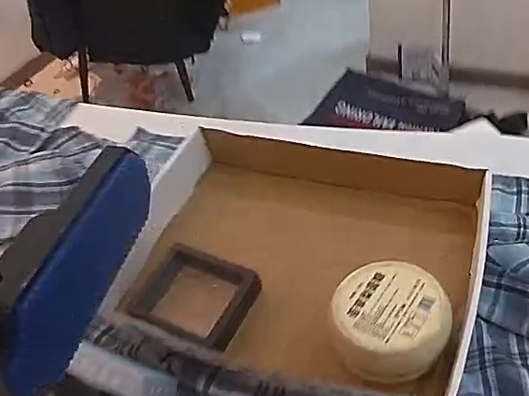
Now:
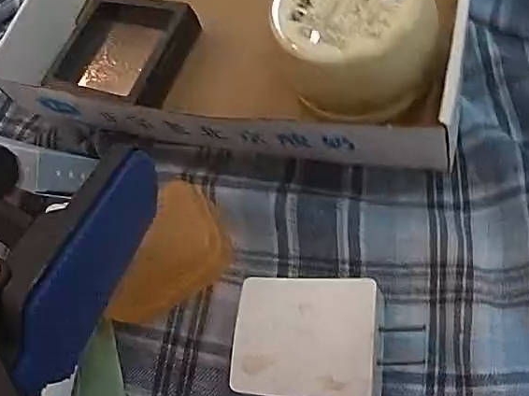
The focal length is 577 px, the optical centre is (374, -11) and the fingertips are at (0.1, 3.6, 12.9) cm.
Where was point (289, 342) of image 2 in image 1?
out of view
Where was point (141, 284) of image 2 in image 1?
out of view
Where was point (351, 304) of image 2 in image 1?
out of view
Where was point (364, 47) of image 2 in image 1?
[401, 342]
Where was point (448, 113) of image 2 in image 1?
[453, 391]
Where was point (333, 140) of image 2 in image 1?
out of view
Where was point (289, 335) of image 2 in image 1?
out of view
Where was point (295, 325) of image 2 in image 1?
out of view
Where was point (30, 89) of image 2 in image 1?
[118, 314]
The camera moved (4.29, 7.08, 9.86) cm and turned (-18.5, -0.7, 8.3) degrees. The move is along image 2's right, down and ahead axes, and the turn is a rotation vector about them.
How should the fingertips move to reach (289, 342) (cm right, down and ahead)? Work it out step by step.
Match in image 1: out of view, so can't triangulate
Depth by eye ≈ 16.3 cm
Right of the camera ≈ -2.8 cm
Down from the camera ≈ 11.7 cm
Offset = (right, down, depth) - fingertips = (-2.8, 11.7, 16.3) - (0.1, 3.6, 12.9) = (-2.9, 8.1, 3.4) cm
Is that point where the fingertips would close? no
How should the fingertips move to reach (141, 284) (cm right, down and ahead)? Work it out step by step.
Match in image 1: out of view, so can't triangulate
Depth by eye ≈ 17.8 cm
Right of the camera ≈ -8.5 cm
Down from the camera ≈ 10.8 cm
Offset = (right, down, depth) - fingertips = (-8.5, 10.8, 17.8) - (0.1, 3.6, 12.9) = (-8.6, 7.2, 4.9) cm
Is that point where the fingertips would close? no
